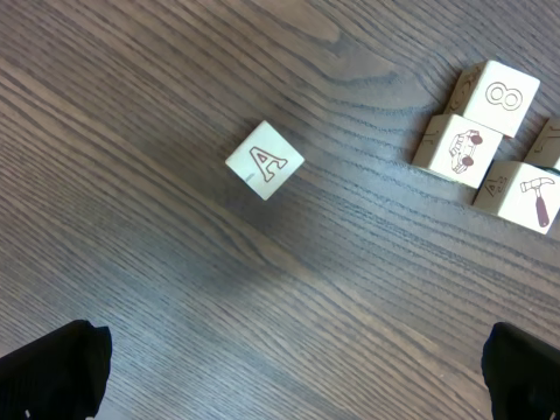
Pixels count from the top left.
How far should the fingers shift up or down, in the wrist frame, to be in line with the lettered cube seen at (459,146)?
Up: 1.7 centimeters
Relative to the TCP, is the lettered cube seen at (459,146) off to the right? (yes/no)
Yes
State the lateral offset of the cream cube seen at (264,161) with respect to the gripper tips.
Left: 0.9 centimeters
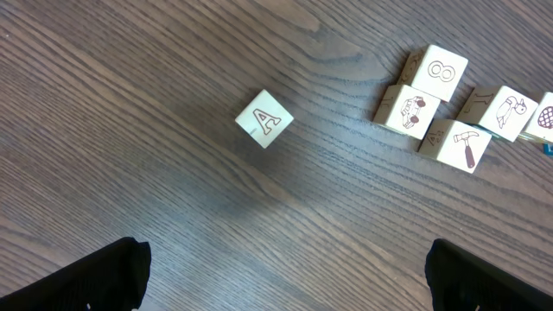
How far should the fingers shift up or down, in the wrist frame, to be in line with the cream cube seen at (498,109)?
Up: 1.7 centimeters
Relative to the TCP, is the cream cube seen at (498,109) off to the right? (yes/no)
Yes
State the lateral offset of the X-marked cube seen at (263,119) with respect to the gripper tips.
Left: 0.9 centimeters
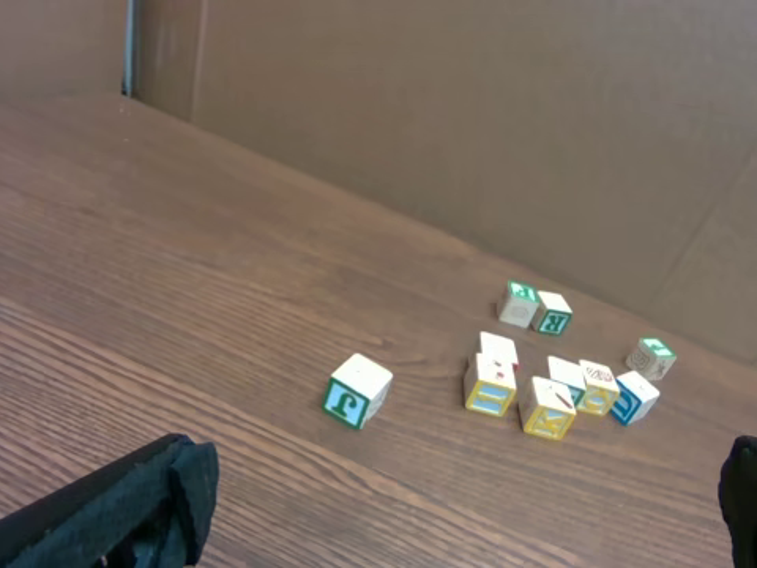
Relative to the TCP, is the X-marked cube seen at (488,384) off to the right? (yes/no)
Yes
State the lateral offset of the lettered cube seen at (653,357) with respect to the gripper tips.
Right: 19.4 centimeters
